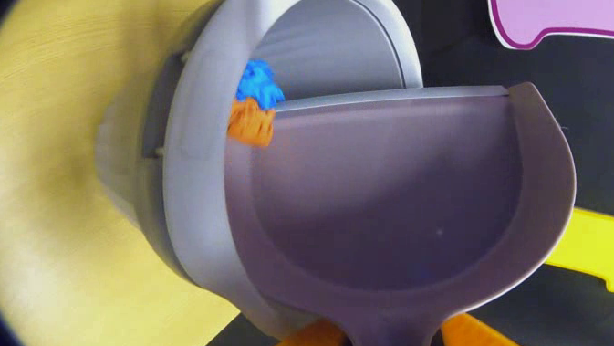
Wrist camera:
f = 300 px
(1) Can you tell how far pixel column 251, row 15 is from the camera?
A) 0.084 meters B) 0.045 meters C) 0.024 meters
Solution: A
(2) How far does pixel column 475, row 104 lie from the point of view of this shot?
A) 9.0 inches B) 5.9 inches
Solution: B
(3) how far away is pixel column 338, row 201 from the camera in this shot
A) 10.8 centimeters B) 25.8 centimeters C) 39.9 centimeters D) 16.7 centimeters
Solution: D
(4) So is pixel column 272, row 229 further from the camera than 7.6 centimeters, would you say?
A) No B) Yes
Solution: B
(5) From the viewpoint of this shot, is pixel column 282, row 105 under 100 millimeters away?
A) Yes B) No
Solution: B
